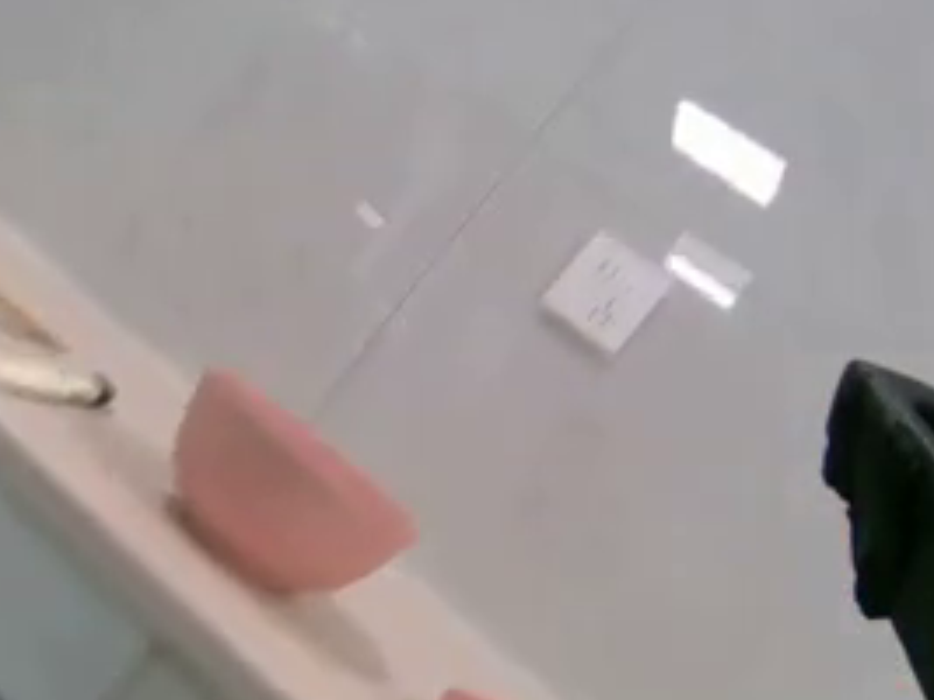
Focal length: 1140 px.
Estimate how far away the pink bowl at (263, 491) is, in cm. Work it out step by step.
Physical size ≈ 12.4 cm
Endpoints: (182, 424), (365, 577)
Apparent size = √((365 − 182)² + (577 − 424)²) = 239 px
Distance from the camera = focal length × physical size ÷ apparent size = 1140 × 12.4 ÷ 239 = 59.1 cm
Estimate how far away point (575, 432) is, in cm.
102.5
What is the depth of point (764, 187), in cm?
99.0
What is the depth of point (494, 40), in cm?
108.2
